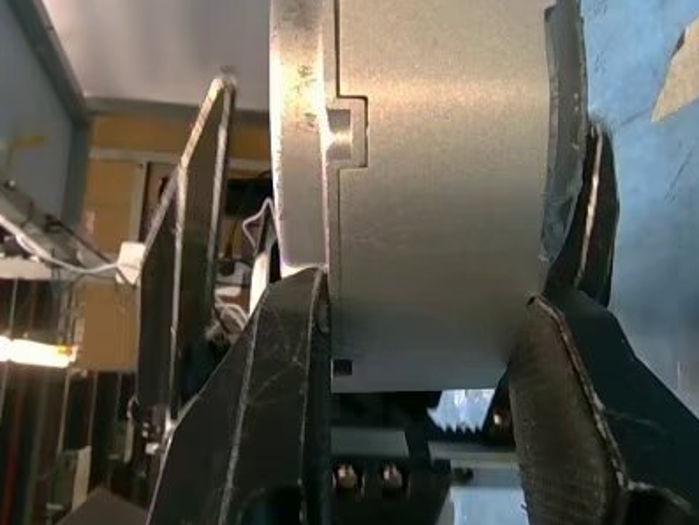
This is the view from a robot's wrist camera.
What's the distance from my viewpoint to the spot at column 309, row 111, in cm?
8.8
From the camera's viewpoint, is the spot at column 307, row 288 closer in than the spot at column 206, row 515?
No
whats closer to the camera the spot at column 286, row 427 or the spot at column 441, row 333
spot at column 286, row 427
